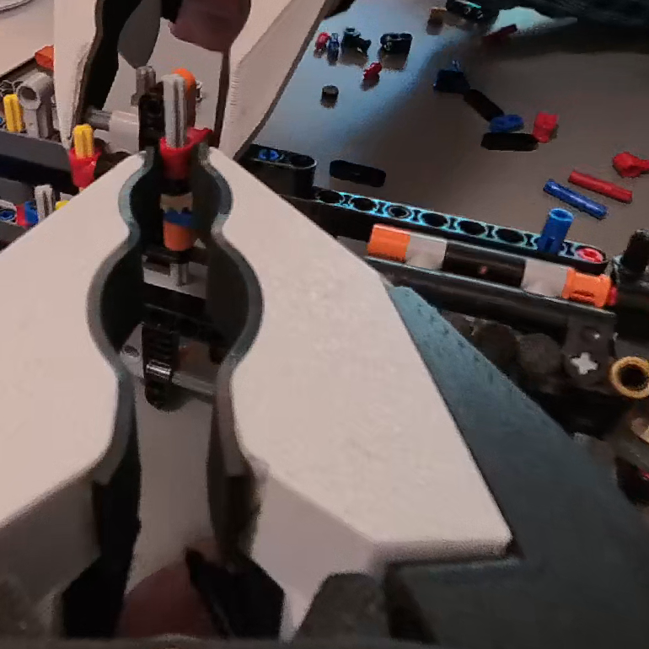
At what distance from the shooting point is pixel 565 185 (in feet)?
1.006

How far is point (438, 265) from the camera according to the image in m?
0.155

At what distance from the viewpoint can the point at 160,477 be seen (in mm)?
200

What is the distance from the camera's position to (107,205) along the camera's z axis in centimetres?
10.5

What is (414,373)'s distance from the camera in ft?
0.286

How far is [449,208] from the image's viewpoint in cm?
28.9

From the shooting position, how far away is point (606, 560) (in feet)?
0.239

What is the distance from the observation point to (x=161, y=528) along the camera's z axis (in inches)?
7.54

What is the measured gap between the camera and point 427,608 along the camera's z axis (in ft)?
0.216
